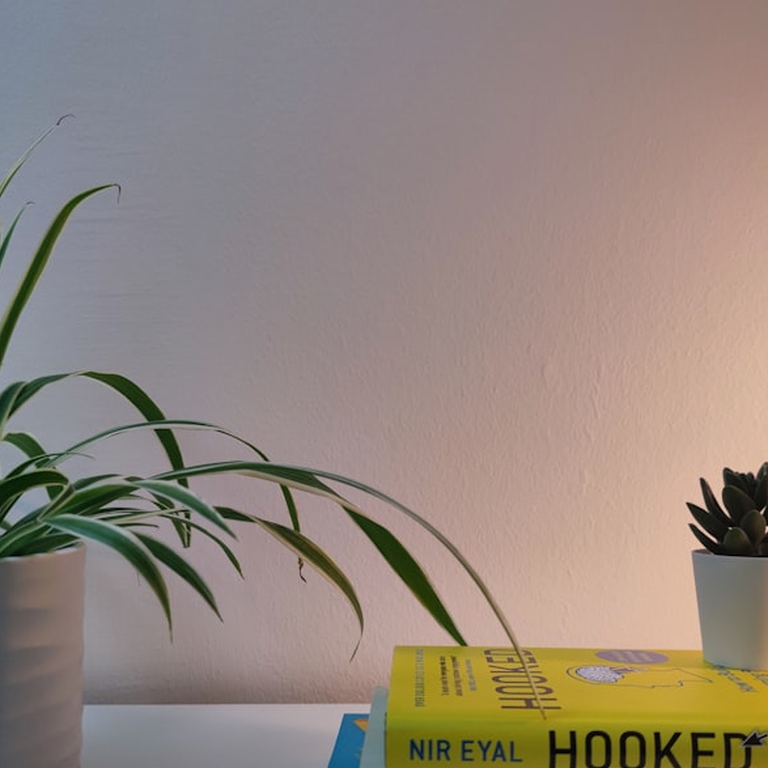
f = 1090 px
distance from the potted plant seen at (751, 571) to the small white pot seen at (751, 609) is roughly 1.8cm
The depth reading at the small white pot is 48.7cm.
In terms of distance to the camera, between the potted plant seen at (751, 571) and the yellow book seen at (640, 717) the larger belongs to the potted plant.
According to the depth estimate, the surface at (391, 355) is 61.4cm from the camera.
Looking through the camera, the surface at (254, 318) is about 61.6cm away.
